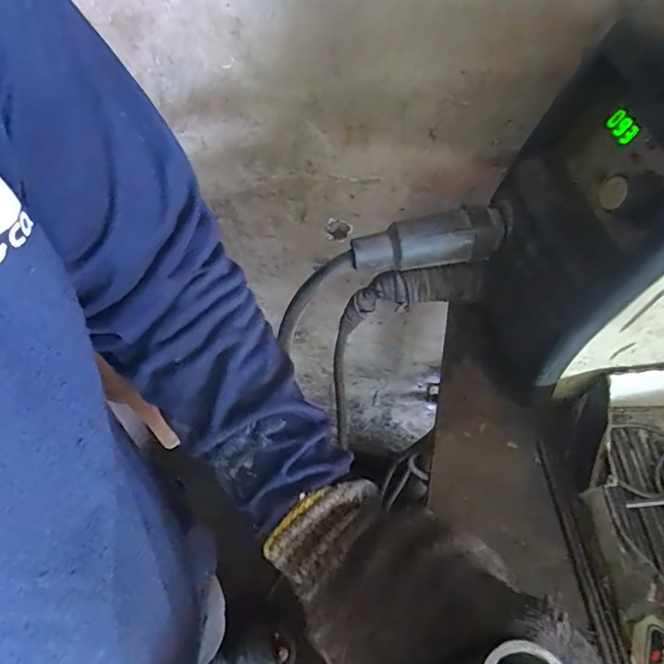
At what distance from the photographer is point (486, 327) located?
405mm

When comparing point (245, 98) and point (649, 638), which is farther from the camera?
point (245, 98)

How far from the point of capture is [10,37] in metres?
0.175

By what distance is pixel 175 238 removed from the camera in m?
0.285

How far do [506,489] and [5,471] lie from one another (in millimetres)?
308

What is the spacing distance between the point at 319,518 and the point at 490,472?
152 mm

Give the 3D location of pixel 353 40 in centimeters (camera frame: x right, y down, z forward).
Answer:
(2.0, -27.4, 47.8)

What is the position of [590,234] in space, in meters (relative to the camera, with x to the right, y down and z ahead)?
(0.149, -0.056, 0.294)

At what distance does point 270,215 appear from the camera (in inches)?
26.51

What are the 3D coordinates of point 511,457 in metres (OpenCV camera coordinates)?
(0.132, 0.092, 0.374)

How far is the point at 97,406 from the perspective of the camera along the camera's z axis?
222 millimetres

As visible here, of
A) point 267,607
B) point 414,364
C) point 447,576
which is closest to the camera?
point 447,576

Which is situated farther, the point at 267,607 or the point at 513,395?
the point at 267,607

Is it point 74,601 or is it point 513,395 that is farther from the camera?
point 513,395

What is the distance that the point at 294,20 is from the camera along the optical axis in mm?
473

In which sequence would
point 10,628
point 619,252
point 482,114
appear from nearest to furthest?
point 10,628 < point 619,252 < point 482,114

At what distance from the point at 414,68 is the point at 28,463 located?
45.9cm

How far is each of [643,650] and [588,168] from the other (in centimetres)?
28.3

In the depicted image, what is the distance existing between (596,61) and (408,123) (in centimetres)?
24.9

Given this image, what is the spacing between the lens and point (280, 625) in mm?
1040

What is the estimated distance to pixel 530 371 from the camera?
0.380 m

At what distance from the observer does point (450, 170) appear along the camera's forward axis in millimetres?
561

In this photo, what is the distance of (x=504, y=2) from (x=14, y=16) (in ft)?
1.268
